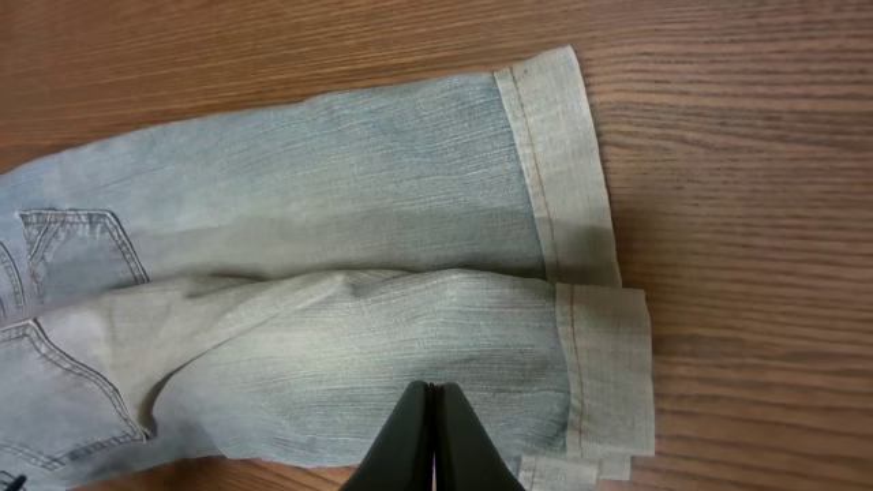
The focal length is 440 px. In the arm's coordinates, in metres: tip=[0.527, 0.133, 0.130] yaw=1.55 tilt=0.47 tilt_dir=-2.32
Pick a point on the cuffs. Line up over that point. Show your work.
Cuffs: pixel (580, 259)
Going straight down, the gripper lands at: (525, 288)
Offset right in the picture ≈ 0.024 m
Offset up in the picture ≈ 0.013 m
Picture right, in the arm's axes = (cos(yaw), sin(yaw)) = (cos(1.55), sin(1.55)) = (0.021, 1.000)
Picture up, in the arm's axes = (-sin(yaw), cos(yaw)) = (-1.000, 0.021)
Move = offset right * picture right + offset up * picture up = 0.024 * (0.021, 1.000) + 0.013 * (-1.000, 0.021) = (-0.012, 0.024) m
Goal = tip + move = (0.527, 0.133) + (-0.012, 0.024) = (0.515, 0.157) m
Distance to move = sqrt((-0.012)^2 + 0.024^2) = 0.027 m
Lined up before the move (within 0.02 m)? 0.027 >= 0.02, so no
